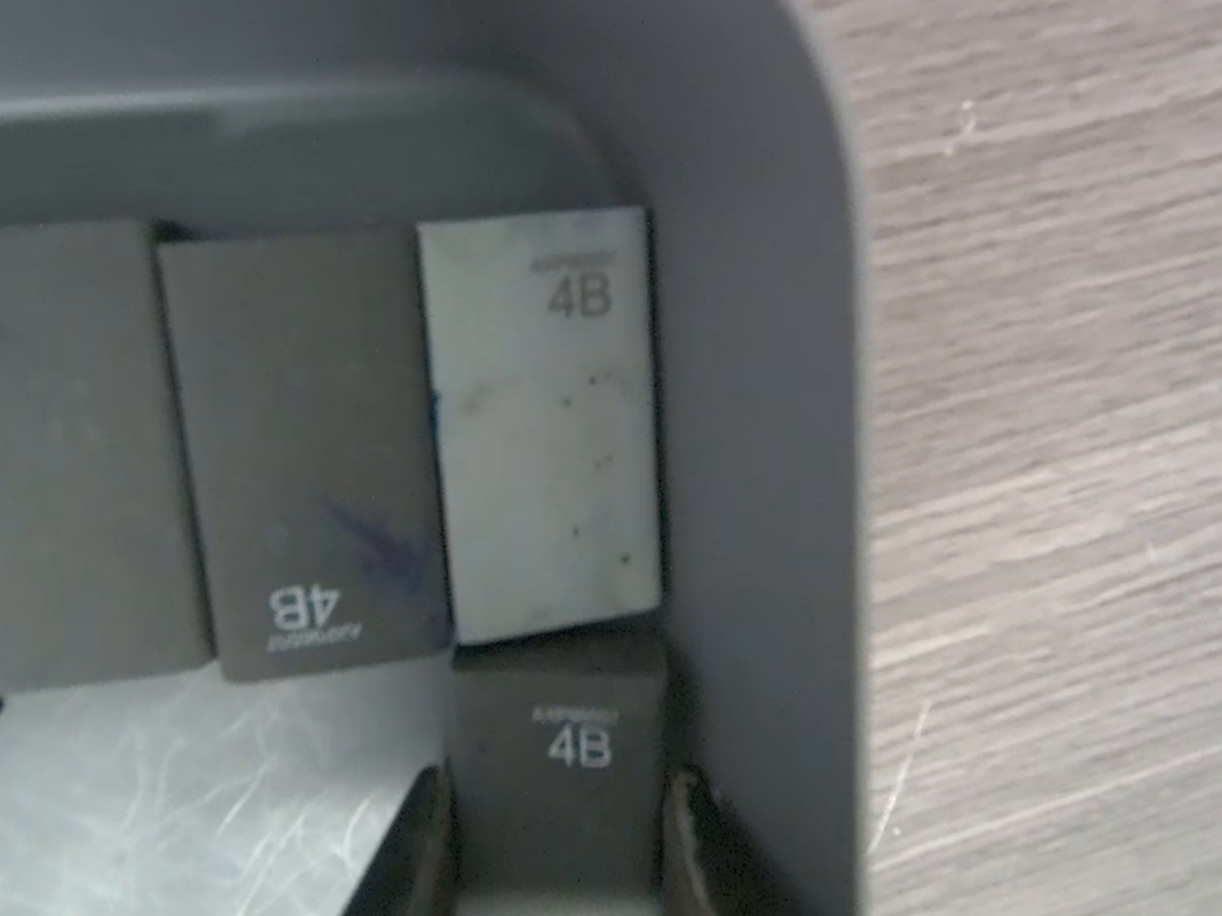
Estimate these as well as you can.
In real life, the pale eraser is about 44 mm long.
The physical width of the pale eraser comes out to 24 mm.
